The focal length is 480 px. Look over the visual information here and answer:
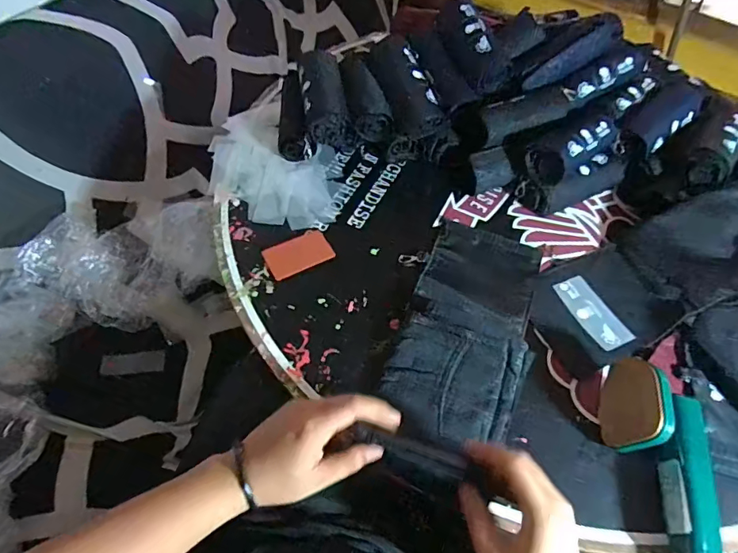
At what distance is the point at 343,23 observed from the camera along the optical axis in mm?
1274

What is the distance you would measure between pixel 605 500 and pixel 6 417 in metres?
0.77

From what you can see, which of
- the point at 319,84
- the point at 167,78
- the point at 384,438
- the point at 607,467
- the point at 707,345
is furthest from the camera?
the point at 167,78

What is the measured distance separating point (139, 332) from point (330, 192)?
422 mm

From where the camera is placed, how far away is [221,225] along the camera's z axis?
25.65 inches

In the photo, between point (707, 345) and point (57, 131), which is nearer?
point (707, 345)

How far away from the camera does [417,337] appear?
546 mm

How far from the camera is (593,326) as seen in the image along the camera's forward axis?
23.41 inches

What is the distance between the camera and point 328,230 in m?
0.66

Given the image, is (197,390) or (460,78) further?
(197,390)

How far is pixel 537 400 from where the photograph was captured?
1.760ft

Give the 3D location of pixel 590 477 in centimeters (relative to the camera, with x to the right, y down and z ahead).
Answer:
(22.8, 20.7, 49.7)

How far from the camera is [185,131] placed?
1.02 meters

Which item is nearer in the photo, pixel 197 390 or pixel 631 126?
pixel 631 126

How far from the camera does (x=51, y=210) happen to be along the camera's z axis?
883 millimetres

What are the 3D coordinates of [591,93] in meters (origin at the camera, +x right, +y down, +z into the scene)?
(0.335, -0.275, 0.720)

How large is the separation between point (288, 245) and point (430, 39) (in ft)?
1.29

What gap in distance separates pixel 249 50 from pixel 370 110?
646mm

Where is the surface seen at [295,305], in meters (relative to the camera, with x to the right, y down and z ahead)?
(-0.091, 0.036, 0.591)

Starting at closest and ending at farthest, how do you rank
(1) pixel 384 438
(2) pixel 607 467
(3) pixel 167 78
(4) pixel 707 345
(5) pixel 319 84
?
(1) pixel 384 438
(2) pixel 607 467
(4) pixel 707 345
(5) pixel 319 84
(3) pixel 167 78

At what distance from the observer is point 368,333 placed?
1.873ft

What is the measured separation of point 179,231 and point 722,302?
0.82m

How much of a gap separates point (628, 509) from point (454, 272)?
0.31m
